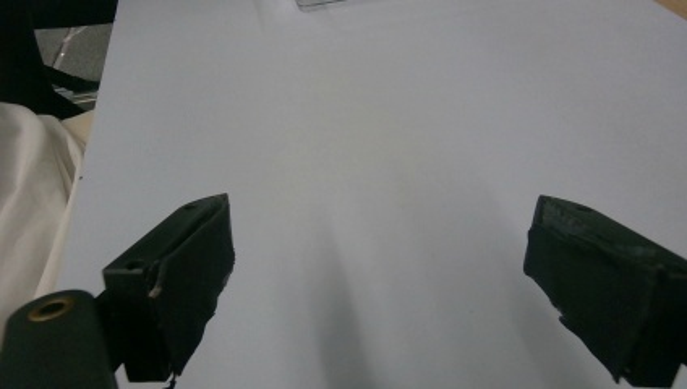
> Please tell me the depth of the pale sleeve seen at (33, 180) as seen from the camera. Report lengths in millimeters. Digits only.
252
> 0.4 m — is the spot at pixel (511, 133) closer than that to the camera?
yes
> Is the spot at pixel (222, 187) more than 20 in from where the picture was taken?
no
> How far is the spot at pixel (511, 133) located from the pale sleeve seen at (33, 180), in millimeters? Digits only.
339
